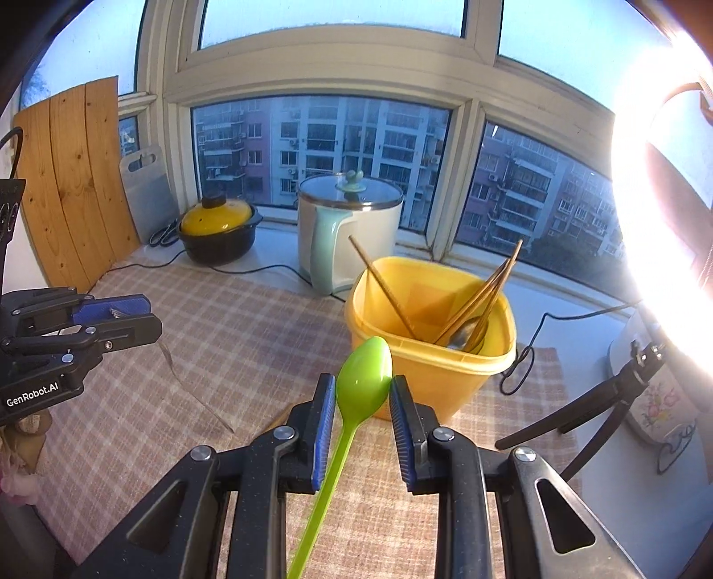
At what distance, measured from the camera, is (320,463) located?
72 millimetres

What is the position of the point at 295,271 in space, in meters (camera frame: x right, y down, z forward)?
(-0.110, -0.066, 0.460)

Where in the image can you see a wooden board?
(71, 178)

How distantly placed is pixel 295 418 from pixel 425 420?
1.77 inches

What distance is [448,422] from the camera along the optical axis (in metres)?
0.287

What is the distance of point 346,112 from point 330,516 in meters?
0.641

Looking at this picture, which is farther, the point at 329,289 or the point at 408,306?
the point at 329,289

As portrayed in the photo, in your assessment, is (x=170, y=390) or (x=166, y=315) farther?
(x=166, y=315)

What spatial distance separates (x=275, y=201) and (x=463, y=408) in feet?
1.982

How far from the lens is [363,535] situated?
0.189 metres

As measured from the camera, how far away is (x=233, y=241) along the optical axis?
17.54 inches

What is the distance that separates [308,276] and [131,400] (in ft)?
1.123

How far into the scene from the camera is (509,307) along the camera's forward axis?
230mm

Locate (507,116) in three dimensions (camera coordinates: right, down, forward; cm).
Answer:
(26.1, -34.0, 33.9)

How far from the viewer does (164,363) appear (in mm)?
297

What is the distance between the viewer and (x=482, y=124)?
1.221 ft

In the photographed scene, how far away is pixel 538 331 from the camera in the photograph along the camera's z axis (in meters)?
0.416

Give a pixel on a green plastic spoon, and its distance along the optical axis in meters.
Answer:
(363, 379), 0.121 meters

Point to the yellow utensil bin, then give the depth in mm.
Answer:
(428, 352), 186 mm

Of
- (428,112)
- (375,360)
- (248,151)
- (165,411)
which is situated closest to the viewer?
(375,360)
